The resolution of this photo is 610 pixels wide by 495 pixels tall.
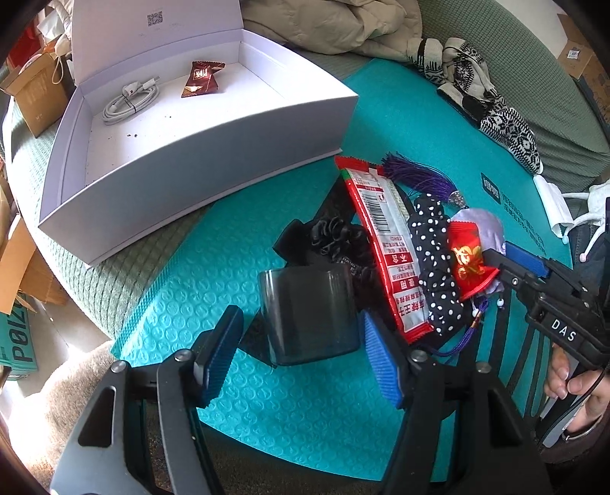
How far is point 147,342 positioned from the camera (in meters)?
0.127

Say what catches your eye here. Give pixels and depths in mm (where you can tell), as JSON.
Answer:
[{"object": "dark translucent cup", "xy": [309, 312], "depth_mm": 120}, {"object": "teal mat", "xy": [305, 400], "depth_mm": 134}, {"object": "coiled cable", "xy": [130, 99]}]

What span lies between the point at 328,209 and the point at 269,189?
2.11 inches

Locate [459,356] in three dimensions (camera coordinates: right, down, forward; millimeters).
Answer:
(149, 105, 166)

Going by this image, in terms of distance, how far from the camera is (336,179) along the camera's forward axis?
21.3cm

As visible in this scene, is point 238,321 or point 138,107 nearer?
point 238,321

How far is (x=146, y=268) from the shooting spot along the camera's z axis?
149 mm

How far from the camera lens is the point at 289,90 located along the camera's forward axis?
23.6 centimetres

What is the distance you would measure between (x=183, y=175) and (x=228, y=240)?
59mm

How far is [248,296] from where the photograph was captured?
15.6 centimetres

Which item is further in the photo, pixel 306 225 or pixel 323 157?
pixel 323 157

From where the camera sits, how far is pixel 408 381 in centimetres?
6.4

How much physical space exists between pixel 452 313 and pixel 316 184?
15.8cm

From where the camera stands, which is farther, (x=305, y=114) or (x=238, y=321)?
(x=305, y=114)

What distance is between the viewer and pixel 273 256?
0.171 meters

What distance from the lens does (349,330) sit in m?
0.121

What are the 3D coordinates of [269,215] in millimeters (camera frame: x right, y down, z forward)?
(-26, -24, 185)

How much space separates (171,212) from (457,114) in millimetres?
570
